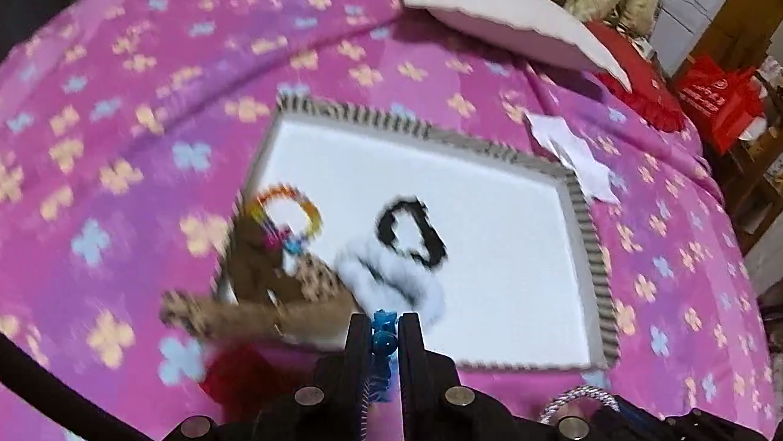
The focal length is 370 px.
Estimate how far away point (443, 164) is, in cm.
38.1
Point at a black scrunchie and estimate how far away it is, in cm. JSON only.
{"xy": [434, 245], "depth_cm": 31.2}
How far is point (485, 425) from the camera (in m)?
0.069
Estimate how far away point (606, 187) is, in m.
0.452
